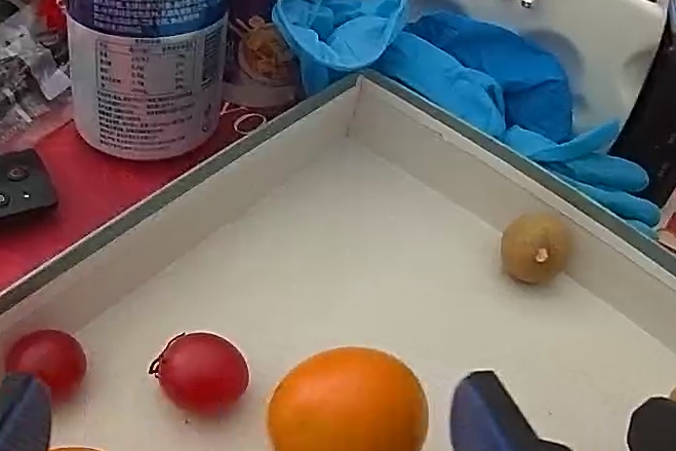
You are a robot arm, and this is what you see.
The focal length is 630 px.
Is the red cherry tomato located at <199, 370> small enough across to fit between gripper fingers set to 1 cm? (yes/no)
No.
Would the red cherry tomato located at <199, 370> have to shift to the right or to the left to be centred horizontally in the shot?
Right.
